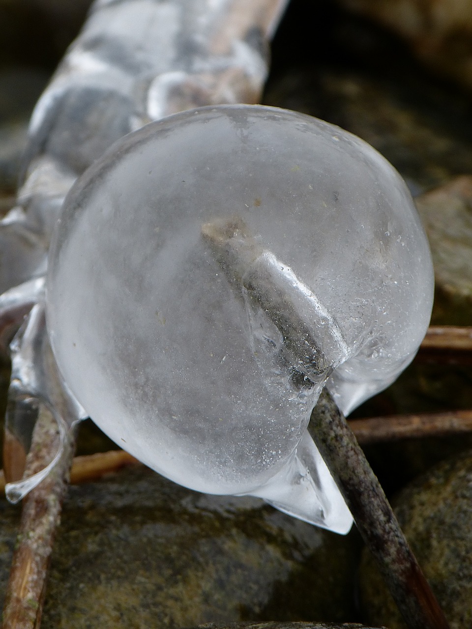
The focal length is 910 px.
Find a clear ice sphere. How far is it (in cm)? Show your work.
Location: (235, 294)
Edge pixels: (197, 489), (273, 109)
Apparent size = √((273 − 197)² + (489 − 109)²) = 388 px
Physical size ≈ 4.5 cm
Depth = focal length × physical size / apparent size = 910 × 4.5 / 388 = 10.6 cm
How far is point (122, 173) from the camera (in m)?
0.108
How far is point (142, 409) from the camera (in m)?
0.105
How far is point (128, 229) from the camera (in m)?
0.104
